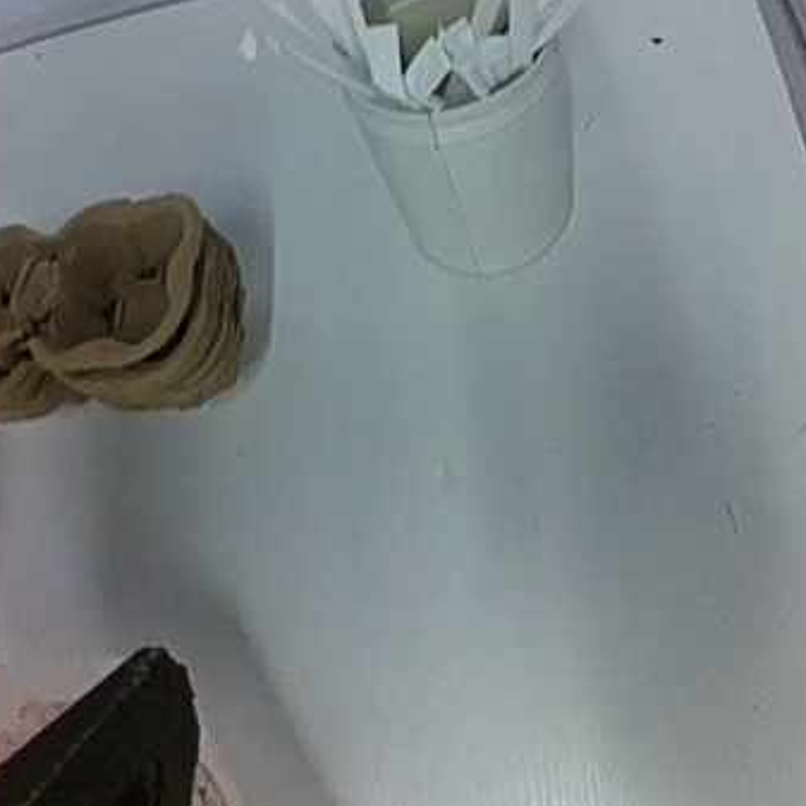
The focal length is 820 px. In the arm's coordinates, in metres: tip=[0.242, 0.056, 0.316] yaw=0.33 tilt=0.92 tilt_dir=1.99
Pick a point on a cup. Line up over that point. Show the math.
Cup: at (481, 171)
Where the gripper would land: (598, 671)
Error right in the picture ~ -0.043 m
Error up in the picture ~ 0.229 m
Picture right, in the arm's axes = (cos(yaw), sin(yaw)) = (cos(0.33), sin(0.33)) = (0.946, 0.324)
Picture up, in the arm's axes = (-sin(yaw), cos(yaw)) = (-0.324, 0.946)
Move = error right * picture right + error up * picture up = -0.043 * (0.946, 0.324) + 0.229 * (-0.324, 0.946) = (-0.115, 0.203) m
Goal = tip + move = (0.242, 0.056) + (-0.115, 0.203) = (0.127, 0.259) m
Length of the move = sqrt((-0.115)**2 + 0.203**2) = 0.233 m
Lined up before moving (within 0.02 m)? 0.233 >= 0.02, so no
